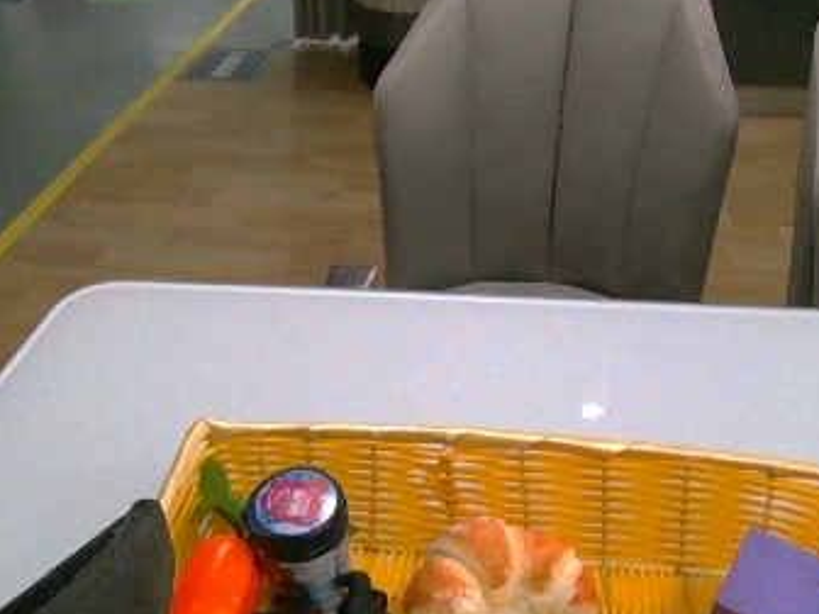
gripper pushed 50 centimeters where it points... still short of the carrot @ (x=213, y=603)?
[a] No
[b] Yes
[a]

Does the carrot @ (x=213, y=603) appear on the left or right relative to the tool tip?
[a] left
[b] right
[a]

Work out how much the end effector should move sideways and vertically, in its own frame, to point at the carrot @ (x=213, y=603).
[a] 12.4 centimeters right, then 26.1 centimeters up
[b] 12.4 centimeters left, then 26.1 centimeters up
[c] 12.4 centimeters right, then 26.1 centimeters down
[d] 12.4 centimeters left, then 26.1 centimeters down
[d]

